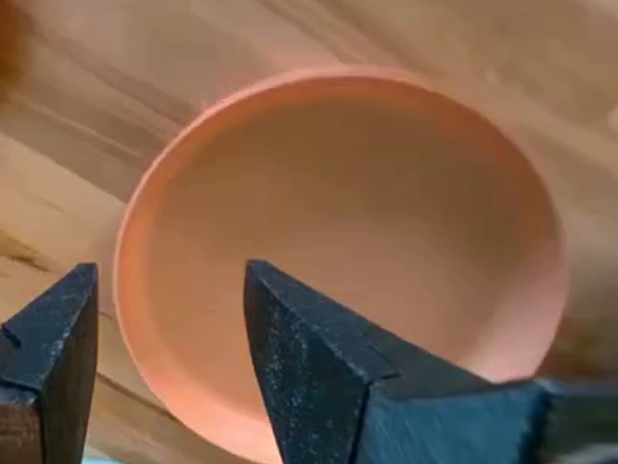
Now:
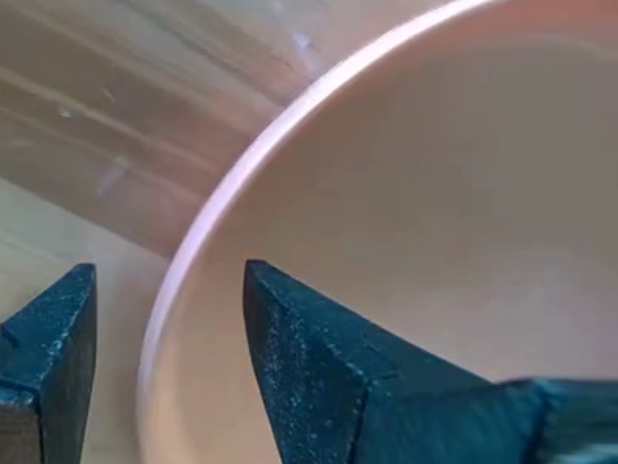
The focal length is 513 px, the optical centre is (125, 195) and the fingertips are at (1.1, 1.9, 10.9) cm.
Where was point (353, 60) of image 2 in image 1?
[215, 107]
